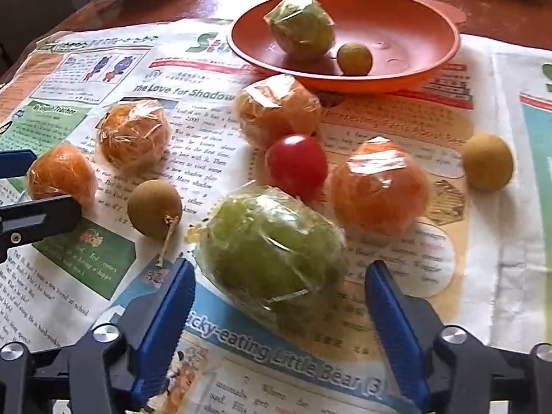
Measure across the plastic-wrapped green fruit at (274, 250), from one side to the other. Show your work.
Actual size ≈ 3.9 cm
Opposite edges: (240, 304), (305, 205)
Apparent size = √((305 - 240)² + (304 - 205)²) = 118 px
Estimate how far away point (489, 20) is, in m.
0.243
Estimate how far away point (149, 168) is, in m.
0.187
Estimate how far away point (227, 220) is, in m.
0.114
